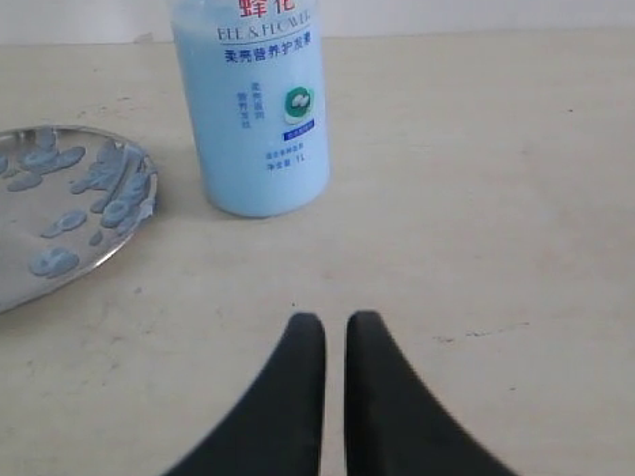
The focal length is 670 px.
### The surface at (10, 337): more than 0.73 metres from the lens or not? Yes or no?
No.

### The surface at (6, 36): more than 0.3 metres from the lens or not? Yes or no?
Yes.

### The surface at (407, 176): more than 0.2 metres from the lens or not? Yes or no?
Yes.

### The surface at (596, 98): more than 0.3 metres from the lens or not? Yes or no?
Yes.

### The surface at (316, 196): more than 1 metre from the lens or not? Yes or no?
No.

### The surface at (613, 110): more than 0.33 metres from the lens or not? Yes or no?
Yes.

